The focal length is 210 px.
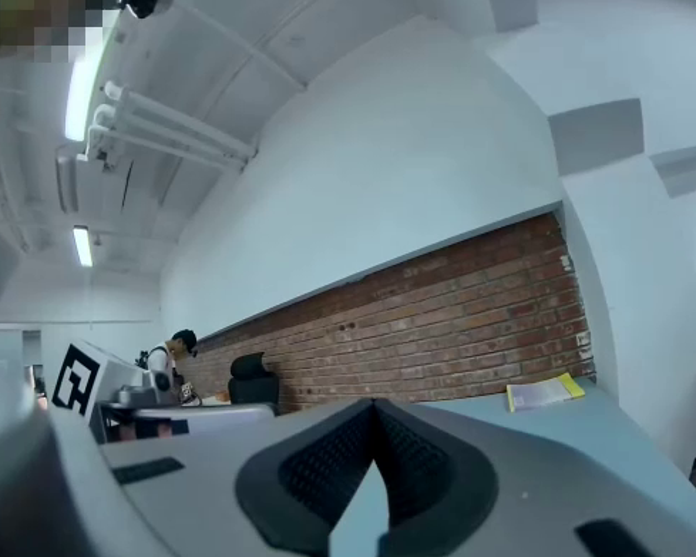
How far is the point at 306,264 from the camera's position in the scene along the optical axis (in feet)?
3.916

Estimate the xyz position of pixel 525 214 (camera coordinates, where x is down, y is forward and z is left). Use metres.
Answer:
(-0.247, 0.609, -0.631)

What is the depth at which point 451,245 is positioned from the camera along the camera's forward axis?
869mm

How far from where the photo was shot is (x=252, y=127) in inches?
69.89

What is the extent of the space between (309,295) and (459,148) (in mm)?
1036

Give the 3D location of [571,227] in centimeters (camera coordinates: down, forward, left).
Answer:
(-20.0, 51.0, -76.7)

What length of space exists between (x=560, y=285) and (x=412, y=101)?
108.3 centimetres

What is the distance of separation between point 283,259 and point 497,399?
51.99 inches

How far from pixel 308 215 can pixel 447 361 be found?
1.056m

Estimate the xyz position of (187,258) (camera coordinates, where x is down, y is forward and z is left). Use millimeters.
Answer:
(-304, 2703, 2246)

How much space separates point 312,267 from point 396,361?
0.655 metres

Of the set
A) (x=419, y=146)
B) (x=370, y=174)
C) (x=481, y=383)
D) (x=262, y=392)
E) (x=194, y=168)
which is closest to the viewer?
(x=481, y=383)

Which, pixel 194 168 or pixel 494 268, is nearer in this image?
pixel 494 268

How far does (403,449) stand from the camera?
0.067 m

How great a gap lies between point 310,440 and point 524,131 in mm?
1070

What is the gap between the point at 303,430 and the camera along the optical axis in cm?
6.6

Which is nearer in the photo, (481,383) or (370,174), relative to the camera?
(481,383)

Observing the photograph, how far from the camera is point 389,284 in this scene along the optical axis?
40.71 inches

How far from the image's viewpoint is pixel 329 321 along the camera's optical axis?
1241 millimetres

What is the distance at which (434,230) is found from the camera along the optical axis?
2.588ft

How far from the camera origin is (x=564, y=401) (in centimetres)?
41.2

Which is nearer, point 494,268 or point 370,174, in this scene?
point 494,268

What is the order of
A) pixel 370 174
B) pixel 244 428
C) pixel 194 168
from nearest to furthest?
1. pixel 244 428
2. pixel 370 174
3. pixel 194 168
